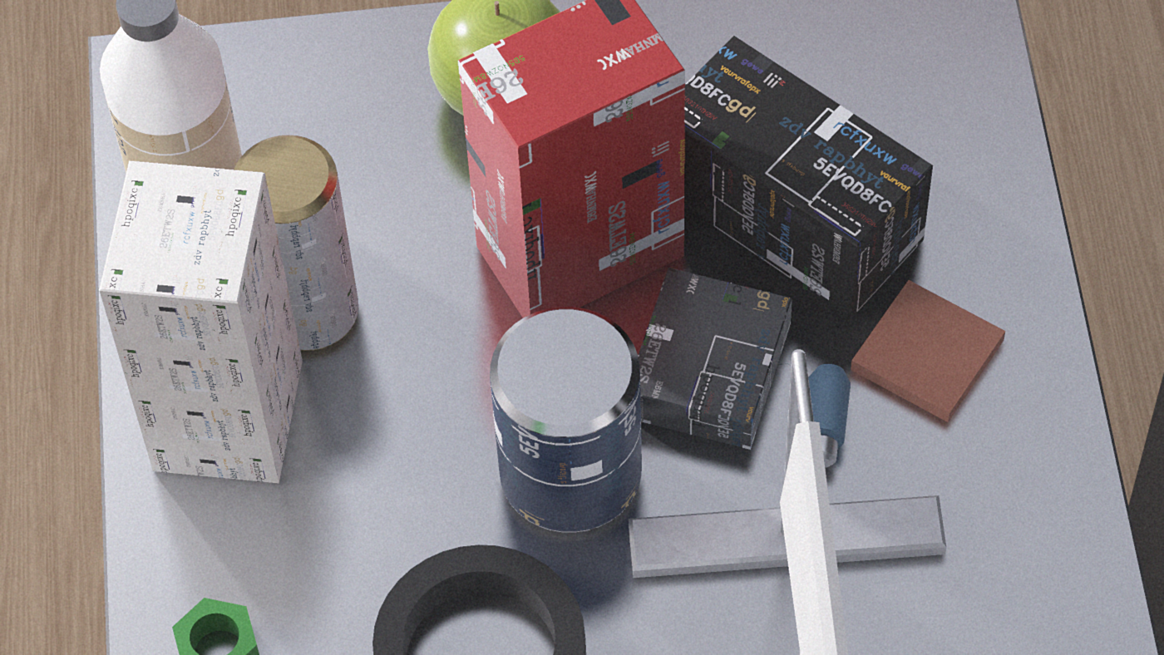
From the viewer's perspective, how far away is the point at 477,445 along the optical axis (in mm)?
1662

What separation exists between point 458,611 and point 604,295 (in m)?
0.201

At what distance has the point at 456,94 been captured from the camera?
1725 mm

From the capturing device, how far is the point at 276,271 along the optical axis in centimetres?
159.0

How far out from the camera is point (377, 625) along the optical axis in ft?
5.196

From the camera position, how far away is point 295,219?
1.582 metres

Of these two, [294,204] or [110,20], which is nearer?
[294,204]

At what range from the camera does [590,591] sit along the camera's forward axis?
1617 mm

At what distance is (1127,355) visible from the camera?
254.9 centimetres

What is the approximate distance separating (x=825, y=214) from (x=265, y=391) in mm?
303

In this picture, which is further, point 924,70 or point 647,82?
point 924,70

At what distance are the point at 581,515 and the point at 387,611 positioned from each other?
11.1 cm

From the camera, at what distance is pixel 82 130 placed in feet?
8.815

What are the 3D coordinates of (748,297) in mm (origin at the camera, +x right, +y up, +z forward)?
(88, 16, 1672)

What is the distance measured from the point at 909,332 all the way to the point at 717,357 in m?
0.107

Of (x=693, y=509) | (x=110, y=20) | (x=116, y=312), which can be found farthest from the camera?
(x=110, y=20)

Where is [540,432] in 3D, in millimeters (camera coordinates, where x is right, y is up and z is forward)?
(-20, -51, 1544)
